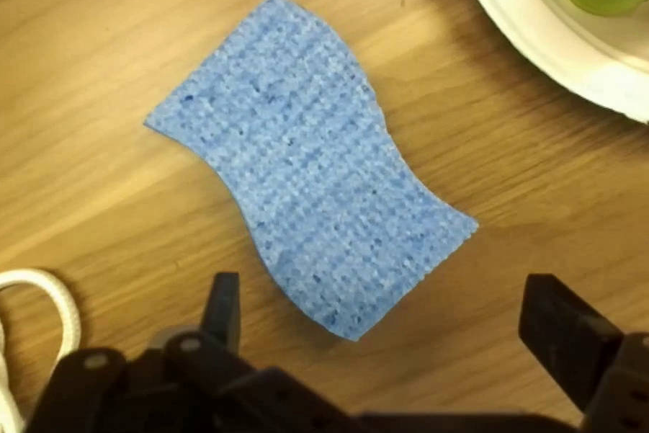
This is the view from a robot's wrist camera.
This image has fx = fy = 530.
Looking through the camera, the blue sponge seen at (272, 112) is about 7.1in away.
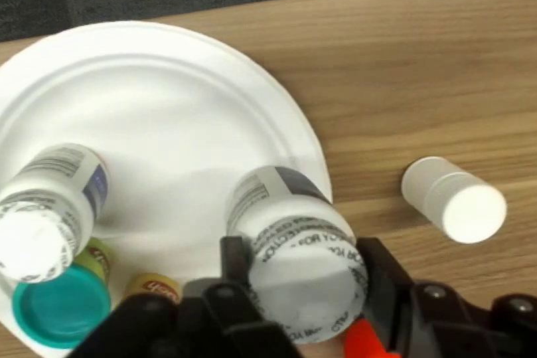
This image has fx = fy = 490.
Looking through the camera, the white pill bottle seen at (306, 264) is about 6.1in away.
